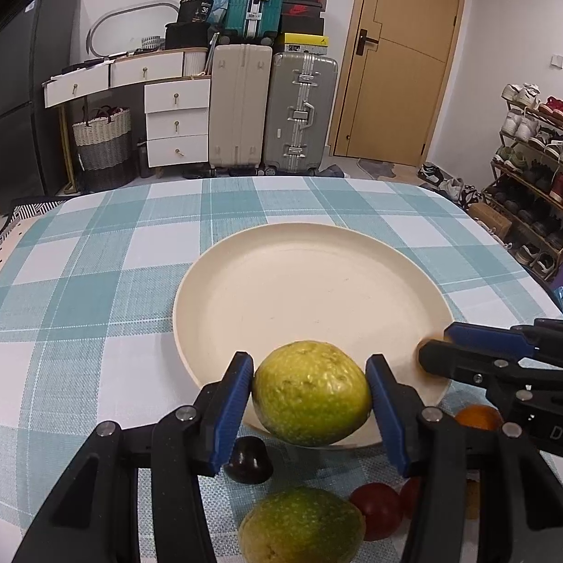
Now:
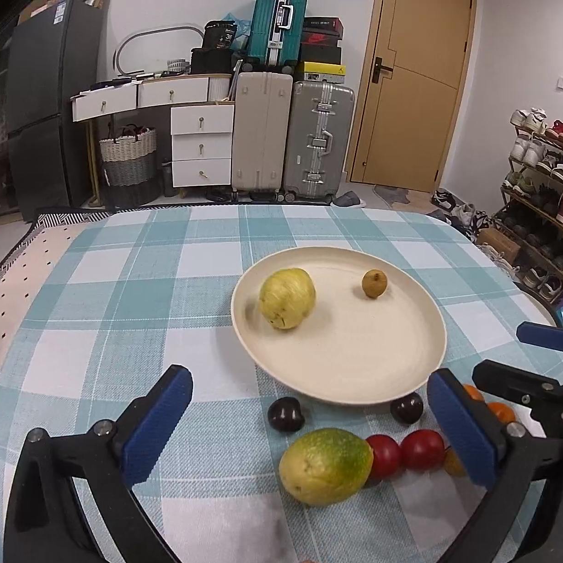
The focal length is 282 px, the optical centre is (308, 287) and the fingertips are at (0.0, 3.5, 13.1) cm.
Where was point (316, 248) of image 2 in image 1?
[289, 224]
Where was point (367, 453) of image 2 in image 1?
[354, 522]
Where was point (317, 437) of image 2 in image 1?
[283, 514]
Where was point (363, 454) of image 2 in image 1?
[349, 526]
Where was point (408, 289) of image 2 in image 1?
[403, 273]
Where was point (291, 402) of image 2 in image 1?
[251, 445]
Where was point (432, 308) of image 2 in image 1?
[436, 296]
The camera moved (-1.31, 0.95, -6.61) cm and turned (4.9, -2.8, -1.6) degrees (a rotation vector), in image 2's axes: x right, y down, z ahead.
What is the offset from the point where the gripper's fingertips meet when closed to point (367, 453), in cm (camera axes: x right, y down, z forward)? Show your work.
Match in image 1: (354, 522)
Lens distortion: too large to triangulate
Estimated depth ≈ 14.2 cm
Right of the camera ≈ 3.4 cm
Down from the camera ≈ 9.7 cm
Offset = (right, down, depth) - fingertips = (3.4, 9.7, 14.2) - (0.0, 3.5, 13.1) = (3.4, 6.2, 1.1) cm
Would the fingertips close on that exact spot? no
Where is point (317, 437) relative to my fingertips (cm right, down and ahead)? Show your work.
Match in image 1: (283, 514)
Lens distortion: too large to triangulate
Estimated depth ≈ 14.6 cm
Right of the camera ≈ 0.5 cm
Down from the camera ≈ 8.7 cm
Offset = (right, down, depth) - fingertips = (0.5, 8.7, 14.6) - (0.0, 3.5, 13.1) = (0.5, 5.2, 1.5) cm
Would the fingertips close on that exact spot? no
